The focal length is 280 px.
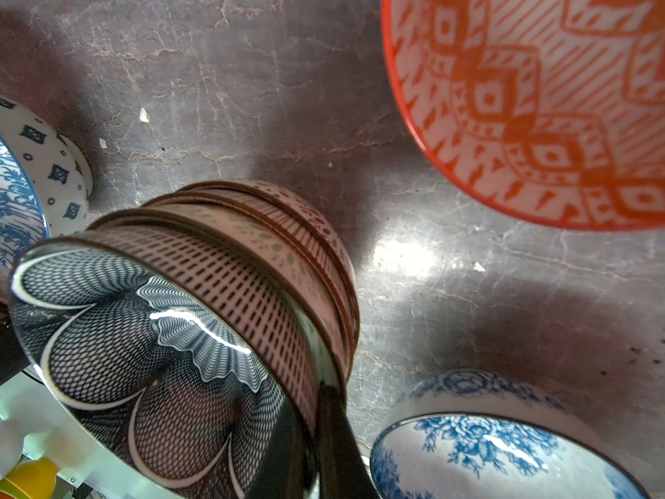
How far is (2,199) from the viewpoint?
0.196 m

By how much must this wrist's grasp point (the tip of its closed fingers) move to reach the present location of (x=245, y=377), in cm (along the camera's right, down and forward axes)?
(-3.8, 1.3, 4.7)

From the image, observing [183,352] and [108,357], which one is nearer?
[108,357]

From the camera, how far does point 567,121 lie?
4.25 inches

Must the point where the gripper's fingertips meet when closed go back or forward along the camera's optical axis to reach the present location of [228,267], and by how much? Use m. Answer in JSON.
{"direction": "back", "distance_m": 0.018}

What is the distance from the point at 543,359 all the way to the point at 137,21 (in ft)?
0.953

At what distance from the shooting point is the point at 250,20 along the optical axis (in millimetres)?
132

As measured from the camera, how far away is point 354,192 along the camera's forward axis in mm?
157

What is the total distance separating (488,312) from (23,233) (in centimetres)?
33.6

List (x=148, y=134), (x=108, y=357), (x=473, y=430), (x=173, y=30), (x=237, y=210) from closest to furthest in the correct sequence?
(x=237, y=210) → (x=108, y=357) → (x=173, y=30) → (x=148, y=134) → (x=473, y=430)

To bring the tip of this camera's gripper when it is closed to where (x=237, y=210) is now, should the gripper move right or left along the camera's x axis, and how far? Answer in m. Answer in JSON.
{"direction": "left", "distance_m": 0.026}

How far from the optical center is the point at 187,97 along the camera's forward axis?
15.7 cm

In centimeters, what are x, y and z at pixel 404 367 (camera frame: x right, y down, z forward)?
(4.9, 7.6, 20.2)

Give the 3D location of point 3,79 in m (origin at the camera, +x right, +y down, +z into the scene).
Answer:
(-0.245, -0.118, 0.184)

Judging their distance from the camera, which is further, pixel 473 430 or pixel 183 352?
pixel 473 430

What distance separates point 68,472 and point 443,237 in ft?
3.044

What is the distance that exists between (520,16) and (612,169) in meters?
0.058

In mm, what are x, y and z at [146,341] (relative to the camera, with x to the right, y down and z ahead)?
(-93, 43, 132)

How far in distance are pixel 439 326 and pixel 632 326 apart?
0.286 feet

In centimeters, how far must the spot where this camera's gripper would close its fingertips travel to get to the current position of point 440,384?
8.5

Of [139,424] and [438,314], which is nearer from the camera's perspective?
[139,424]

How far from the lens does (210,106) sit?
15.6 cm

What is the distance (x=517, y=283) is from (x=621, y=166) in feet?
0.244

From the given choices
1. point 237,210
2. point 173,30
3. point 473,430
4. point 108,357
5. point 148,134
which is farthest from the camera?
point 473,430

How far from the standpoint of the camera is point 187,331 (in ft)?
0.472

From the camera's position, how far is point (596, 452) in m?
0.120

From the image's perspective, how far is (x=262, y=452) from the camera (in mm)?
118
